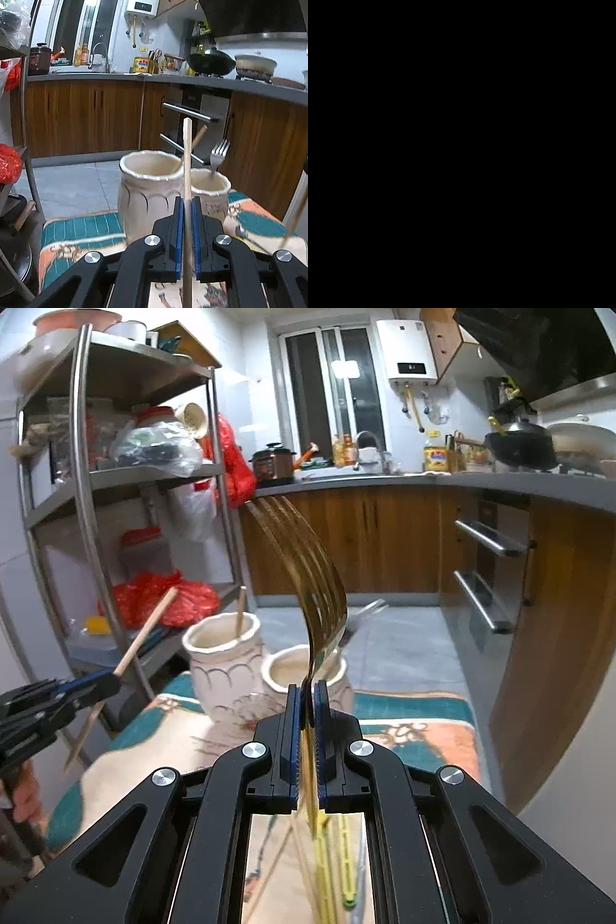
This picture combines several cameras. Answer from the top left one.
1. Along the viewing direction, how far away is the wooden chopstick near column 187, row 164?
5.7 inches
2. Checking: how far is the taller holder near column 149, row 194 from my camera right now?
8.3 inches
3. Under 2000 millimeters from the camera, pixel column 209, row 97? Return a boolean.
true
